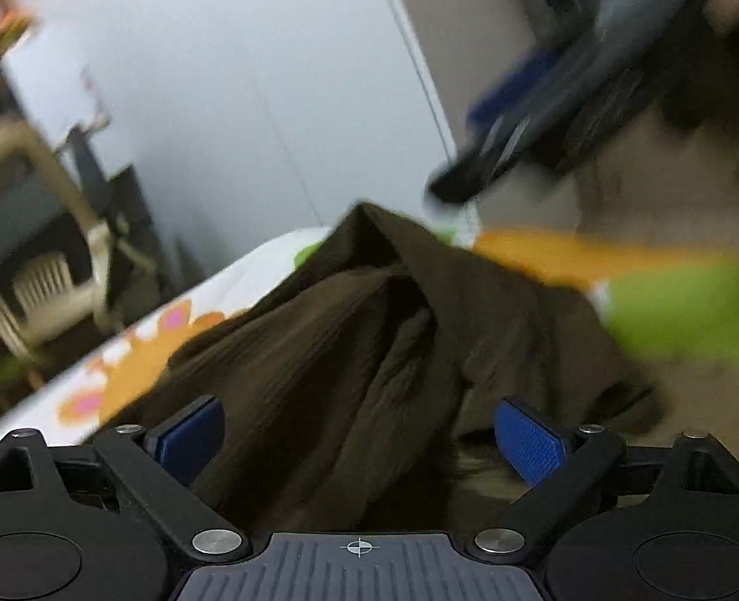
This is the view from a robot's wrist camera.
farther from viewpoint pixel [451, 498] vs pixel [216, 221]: Pixel [216, 221].
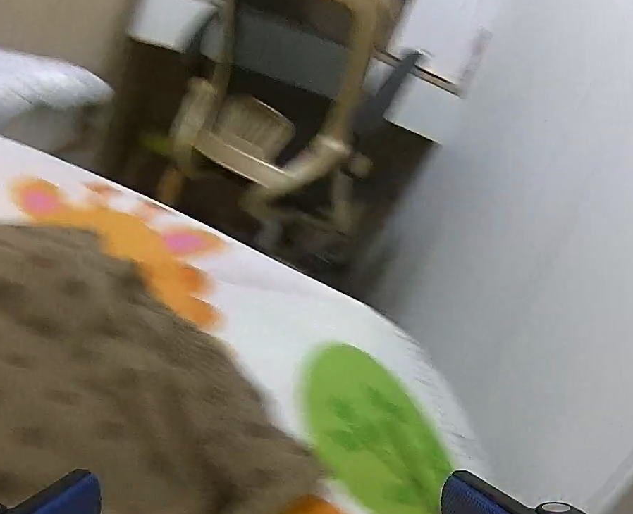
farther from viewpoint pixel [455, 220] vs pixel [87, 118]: Pixel [455, 220].
